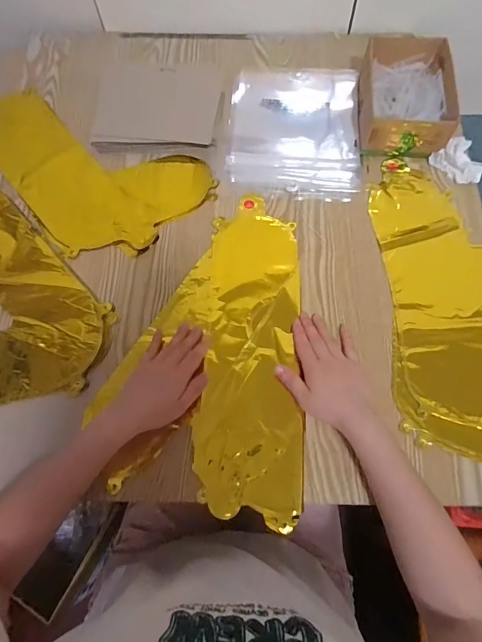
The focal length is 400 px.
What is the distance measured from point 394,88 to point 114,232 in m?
0.504

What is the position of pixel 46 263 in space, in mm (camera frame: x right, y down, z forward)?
(-276, -81, 566)

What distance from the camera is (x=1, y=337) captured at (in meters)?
0.525

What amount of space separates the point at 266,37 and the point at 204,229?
17.45 inches

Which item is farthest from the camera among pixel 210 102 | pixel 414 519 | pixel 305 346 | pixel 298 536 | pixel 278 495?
pixel 210 102

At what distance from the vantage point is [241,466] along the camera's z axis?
0.457 metres

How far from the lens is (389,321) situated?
53.0cm

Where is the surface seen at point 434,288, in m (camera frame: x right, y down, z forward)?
(0.265, -0.045, 0.544)

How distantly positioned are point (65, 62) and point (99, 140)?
206 millimetres

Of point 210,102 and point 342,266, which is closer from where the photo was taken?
point 342,266

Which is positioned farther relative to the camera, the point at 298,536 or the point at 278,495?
the point at 298,536

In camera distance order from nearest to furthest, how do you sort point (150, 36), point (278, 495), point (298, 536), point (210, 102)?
point (278, 495), point (298, 536), point (210, 102), point (150, 36)

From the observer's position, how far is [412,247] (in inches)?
22.35

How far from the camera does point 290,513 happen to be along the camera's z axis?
441 mm

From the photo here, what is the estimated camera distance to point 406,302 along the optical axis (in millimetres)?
536

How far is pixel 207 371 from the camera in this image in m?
0.503

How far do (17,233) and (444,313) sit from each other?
23.87 inches

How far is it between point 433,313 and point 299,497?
29.2 cm

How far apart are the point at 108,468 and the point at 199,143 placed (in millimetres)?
481

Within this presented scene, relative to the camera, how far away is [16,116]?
0.666 metres

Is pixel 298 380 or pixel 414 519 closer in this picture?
pixel 414 519

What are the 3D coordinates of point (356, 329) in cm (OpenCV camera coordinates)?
(15.3, 1.2, 52.5)

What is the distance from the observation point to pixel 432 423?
479mm
